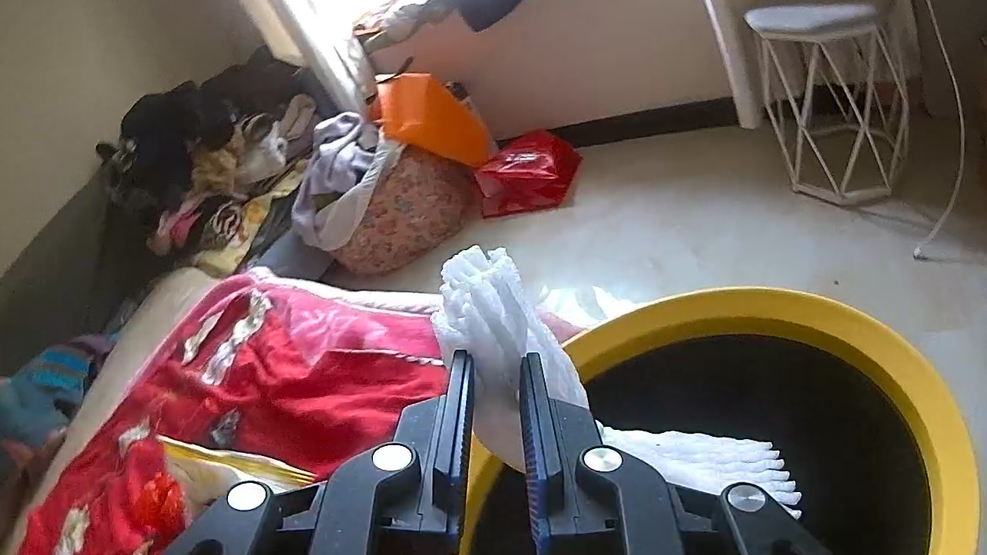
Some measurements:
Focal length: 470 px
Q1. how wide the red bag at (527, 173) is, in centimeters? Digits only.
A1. 36.5

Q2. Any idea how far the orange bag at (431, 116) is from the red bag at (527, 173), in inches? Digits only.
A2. 14.7

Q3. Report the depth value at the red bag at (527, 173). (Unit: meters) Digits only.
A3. 1.490

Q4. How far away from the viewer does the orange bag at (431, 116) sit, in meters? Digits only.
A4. 1.515

